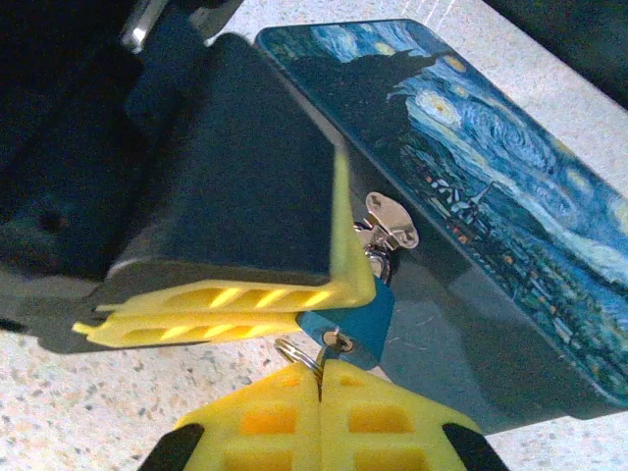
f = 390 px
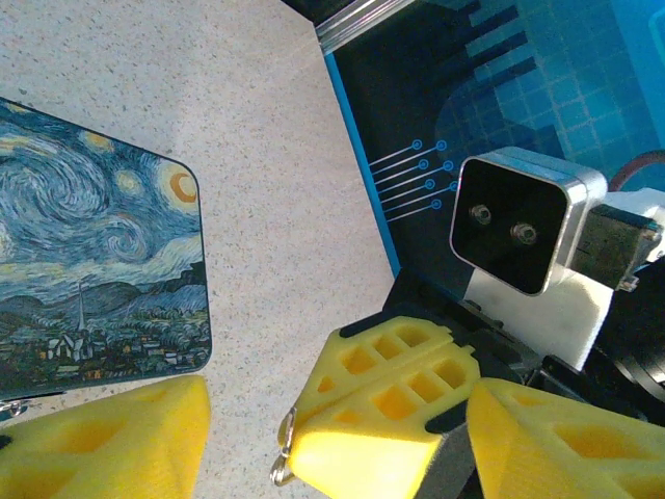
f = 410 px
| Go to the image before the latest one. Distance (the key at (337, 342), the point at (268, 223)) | 5cm |
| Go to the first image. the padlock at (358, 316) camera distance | 10cm |
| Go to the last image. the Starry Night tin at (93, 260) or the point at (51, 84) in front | the Starry Night tin at (93, 260) |
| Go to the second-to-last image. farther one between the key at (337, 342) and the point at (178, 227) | the key at (337, 342) |
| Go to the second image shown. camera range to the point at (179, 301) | 23cm |
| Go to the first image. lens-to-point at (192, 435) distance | 6cm |
